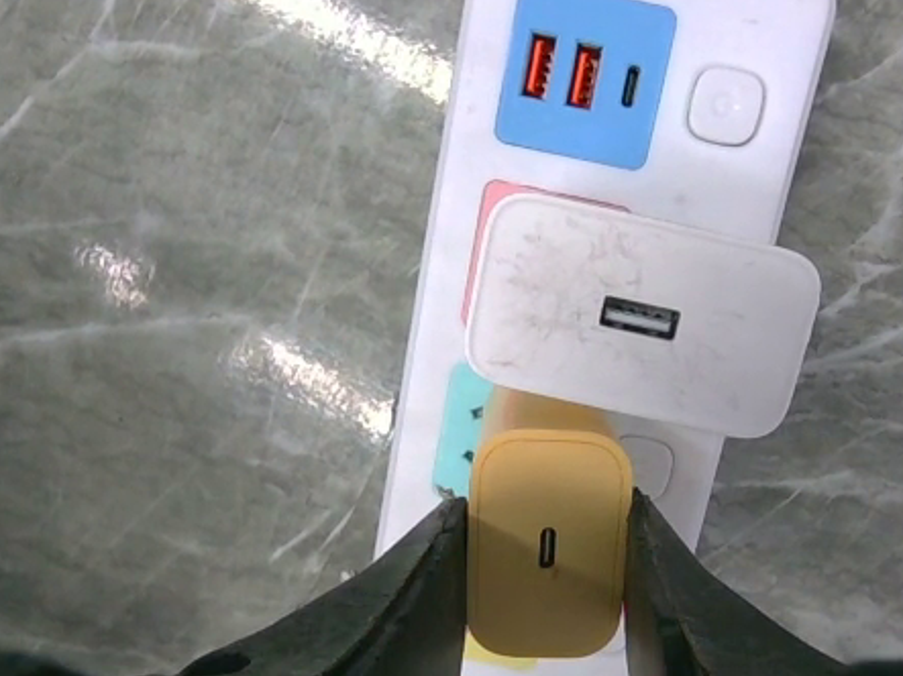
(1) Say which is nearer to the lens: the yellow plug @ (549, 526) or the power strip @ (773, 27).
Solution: the yellow plug
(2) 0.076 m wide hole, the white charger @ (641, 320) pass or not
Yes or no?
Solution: yes
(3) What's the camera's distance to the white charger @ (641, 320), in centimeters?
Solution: 12.9 cm
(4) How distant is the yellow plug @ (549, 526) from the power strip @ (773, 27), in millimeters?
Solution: 115 mm
